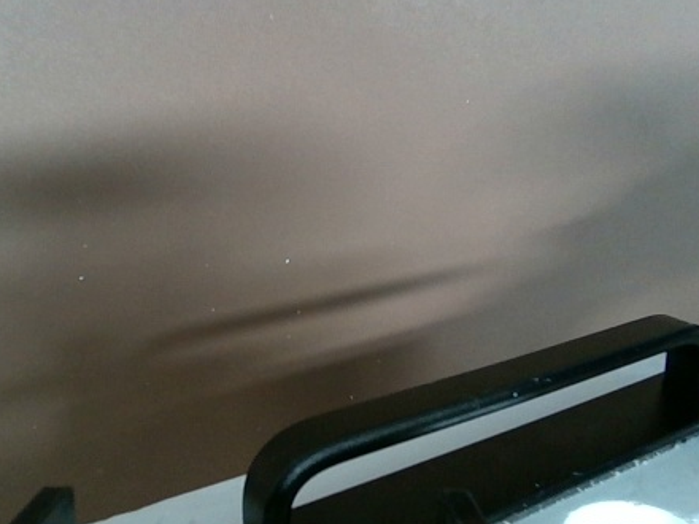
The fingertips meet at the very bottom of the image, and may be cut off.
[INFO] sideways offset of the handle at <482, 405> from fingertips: Right: 5.9 cm.
